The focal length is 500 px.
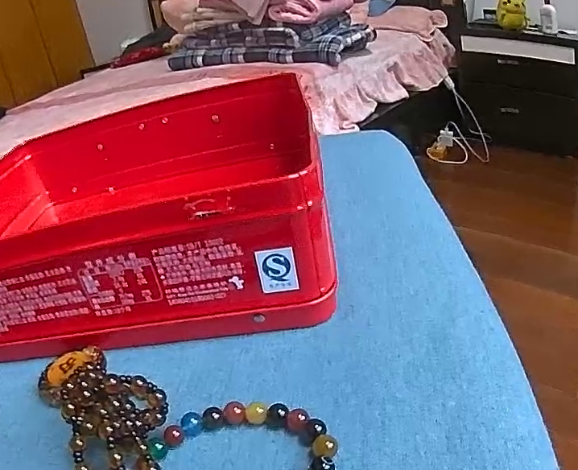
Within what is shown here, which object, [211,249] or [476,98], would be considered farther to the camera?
[476,98]

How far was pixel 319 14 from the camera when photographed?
1.262 m

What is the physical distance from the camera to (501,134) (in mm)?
1829

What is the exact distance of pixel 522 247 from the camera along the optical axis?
119.4 cm

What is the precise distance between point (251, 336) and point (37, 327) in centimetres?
10.1

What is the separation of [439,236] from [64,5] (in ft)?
12.799

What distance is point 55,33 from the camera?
323.1 cm

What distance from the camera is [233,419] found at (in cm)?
16.2

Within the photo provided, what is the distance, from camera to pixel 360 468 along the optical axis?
5.59 inches

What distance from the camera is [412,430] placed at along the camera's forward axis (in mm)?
153

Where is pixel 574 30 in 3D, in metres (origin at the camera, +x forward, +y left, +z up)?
(1.722, -1.214, 0.929)

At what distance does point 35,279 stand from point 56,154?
23.7 cm

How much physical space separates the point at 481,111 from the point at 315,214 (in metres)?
1.879

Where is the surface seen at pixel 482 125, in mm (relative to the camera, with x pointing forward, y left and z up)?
(1853, -774, 468)

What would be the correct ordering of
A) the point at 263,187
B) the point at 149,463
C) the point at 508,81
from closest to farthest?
the point at 149,463 → the point at 263,187 → the point at 508,81

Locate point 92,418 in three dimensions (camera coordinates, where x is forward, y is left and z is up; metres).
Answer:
(0.141, 0.063, -0.057)

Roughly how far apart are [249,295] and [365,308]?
0.053 m

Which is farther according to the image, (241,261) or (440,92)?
(440,92)

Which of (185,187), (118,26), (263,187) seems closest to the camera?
(263,187)

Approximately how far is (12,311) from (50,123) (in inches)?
45.22

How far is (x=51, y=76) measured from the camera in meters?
3.272

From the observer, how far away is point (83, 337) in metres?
0.208

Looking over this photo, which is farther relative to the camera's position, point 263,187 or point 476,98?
point 476,98
